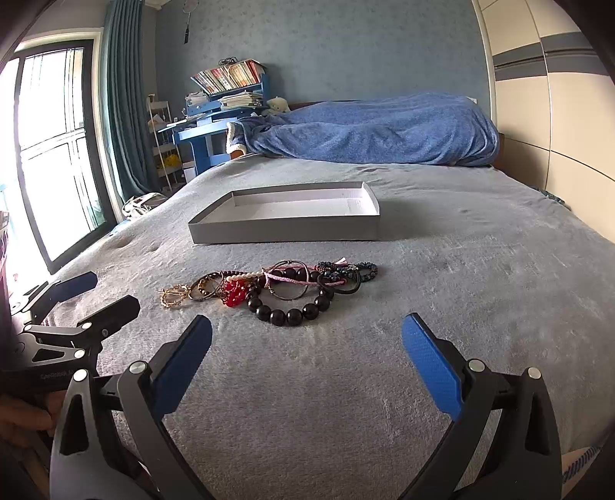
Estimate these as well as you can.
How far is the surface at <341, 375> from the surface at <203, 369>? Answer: 104 millimetres
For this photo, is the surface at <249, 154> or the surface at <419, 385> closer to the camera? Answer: The surface at <419, 385>
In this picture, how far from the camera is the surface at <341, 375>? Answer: 146 millimetres
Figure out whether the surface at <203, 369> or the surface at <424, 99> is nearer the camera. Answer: The surface at <203, 369>
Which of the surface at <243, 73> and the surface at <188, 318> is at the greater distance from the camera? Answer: The surface at <243, 73>
